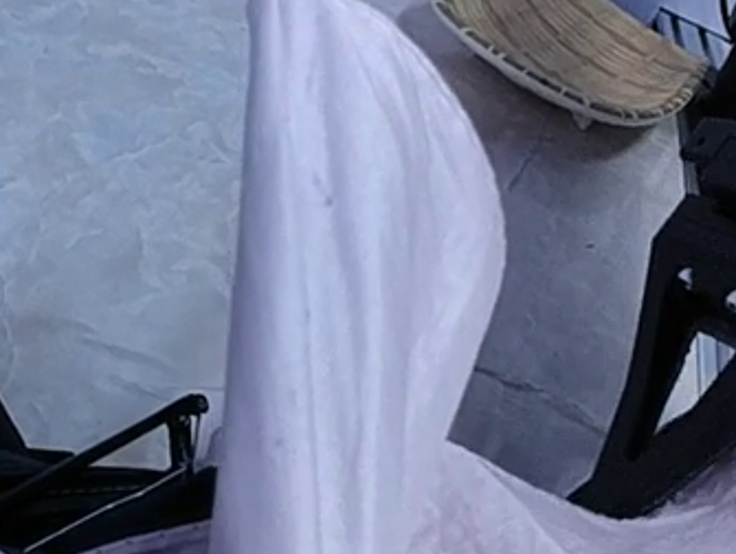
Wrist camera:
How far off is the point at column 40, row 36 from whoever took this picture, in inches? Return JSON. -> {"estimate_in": 15.1}
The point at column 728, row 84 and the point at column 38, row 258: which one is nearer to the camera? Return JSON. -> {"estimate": "point at column 38, row 258"}
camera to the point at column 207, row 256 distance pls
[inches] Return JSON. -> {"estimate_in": 11.9}
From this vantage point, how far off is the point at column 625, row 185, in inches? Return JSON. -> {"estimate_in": 16.7}
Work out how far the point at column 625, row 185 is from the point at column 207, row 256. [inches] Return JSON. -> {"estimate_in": 9.7}
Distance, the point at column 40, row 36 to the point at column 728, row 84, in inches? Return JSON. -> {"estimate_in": 17.0}
